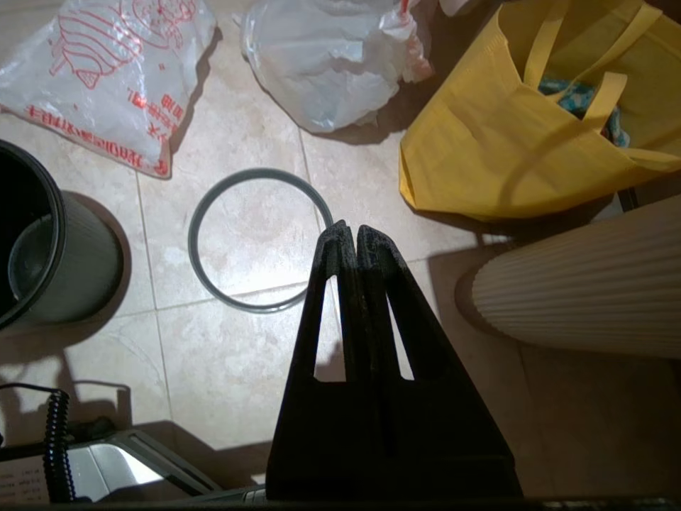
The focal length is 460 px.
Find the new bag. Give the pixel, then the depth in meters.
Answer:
(98,79), 0.702 meters

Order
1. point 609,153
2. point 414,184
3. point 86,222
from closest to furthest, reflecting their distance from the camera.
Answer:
point 609,153, point 86,222, point 414,184

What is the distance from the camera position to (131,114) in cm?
71.3

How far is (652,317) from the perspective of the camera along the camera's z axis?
0.416 metres

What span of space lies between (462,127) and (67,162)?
2.226 ft

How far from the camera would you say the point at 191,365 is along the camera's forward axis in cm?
75.8

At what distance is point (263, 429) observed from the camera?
75.3 centimetres

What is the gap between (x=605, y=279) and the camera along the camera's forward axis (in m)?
0.452

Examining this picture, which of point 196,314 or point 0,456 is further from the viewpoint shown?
point 196,314

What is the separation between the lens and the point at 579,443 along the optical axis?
802mm

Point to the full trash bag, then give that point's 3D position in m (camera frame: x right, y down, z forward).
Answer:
(325, 57), at (-0.024, -0.298, 0.686)

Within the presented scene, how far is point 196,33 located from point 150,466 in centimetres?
67.5

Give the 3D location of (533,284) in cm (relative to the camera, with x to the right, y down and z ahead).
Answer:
(23.4, 3.6, 56.7)

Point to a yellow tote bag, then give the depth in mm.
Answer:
(560,114), 495 mm

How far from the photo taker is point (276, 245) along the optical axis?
2.637 feet

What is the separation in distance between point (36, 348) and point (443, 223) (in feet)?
2.419

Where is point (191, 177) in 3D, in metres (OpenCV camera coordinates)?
(-0.271, -0.141, 0.810)

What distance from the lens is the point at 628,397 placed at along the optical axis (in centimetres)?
82.7

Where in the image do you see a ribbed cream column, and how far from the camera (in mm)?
(630, 284), 420 mm

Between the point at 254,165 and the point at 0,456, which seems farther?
the point at 254,165

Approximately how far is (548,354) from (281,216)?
0.533 metres
